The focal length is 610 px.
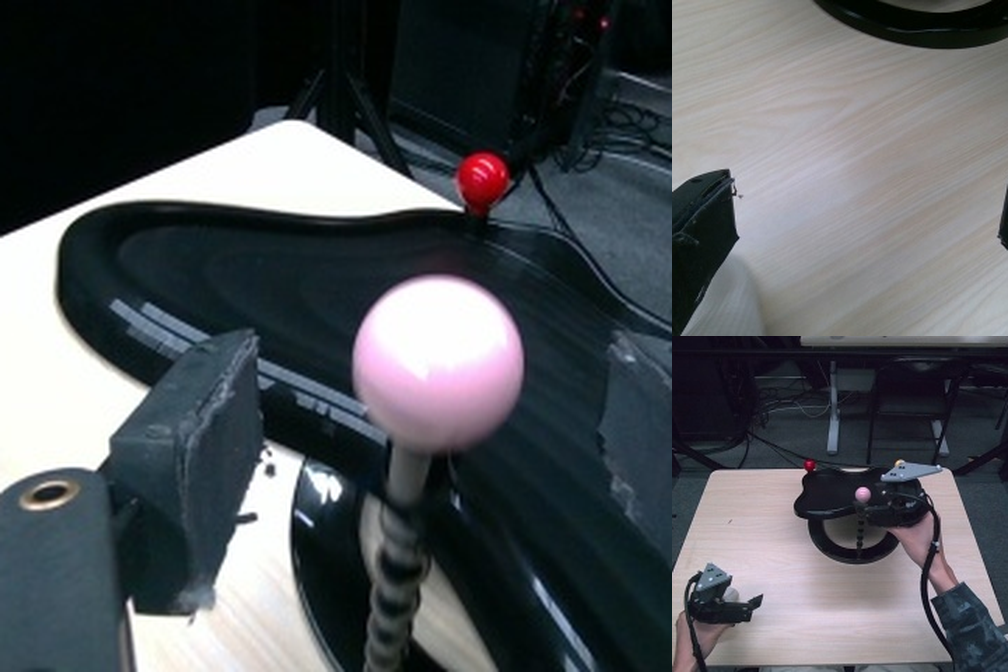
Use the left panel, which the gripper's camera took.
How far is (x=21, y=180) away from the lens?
1.235m

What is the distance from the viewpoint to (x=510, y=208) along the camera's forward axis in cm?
164.1

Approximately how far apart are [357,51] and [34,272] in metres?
1.210

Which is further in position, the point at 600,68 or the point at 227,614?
the point at 600,68

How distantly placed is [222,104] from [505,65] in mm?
722

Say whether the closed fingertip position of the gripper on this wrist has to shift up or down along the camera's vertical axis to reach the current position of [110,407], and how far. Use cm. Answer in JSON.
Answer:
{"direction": "down", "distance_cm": 4.1}

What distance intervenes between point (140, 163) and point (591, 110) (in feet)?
3.652

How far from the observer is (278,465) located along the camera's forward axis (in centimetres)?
38.4

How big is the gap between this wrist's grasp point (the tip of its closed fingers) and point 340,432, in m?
0.043

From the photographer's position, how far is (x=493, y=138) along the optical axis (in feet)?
5.436

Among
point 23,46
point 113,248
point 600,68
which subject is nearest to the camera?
point 113,248

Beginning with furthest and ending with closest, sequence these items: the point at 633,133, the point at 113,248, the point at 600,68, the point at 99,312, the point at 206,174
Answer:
the point at 633,133
the point at 600,68
the point at 206,174
the point at 113,248
the point at 99,312

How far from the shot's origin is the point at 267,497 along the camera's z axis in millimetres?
371

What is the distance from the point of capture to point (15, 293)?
19.54 inches

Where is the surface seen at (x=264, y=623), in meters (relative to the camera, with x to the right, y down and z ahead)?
(-0.037, 0.150, 0.321)

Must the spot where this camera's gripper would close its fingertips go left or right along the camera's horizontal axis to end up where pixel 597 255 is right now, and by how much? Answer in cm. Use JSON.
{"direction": "right", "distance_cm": 65.3}

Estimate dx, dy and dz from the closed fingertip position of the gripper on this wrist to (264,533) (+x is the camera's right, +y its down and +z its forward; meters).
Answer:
(-0.057, 0.107, 0.243)

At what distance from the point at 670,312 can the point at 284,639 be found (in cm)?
133.8

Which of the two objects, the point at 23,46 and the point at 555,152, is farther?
the point at 555,152

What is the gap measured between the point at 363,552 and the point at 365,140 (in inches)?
62.24

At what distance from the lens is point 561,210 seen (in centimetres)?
163.4

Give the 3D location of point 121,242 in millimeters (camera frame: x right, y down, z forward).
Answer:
(-68, -30, 201)

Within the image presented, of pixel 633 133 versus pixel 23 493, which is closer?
pixel 23 493

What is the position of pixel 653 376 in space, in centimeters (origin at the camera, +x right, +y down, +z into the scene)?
(4.5, 0.6, 8.3)

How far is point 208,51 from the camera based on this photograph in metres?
1.445

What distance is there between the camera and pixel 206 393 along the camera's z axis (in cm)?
8.2

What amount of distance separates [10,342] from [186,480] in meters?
0.444
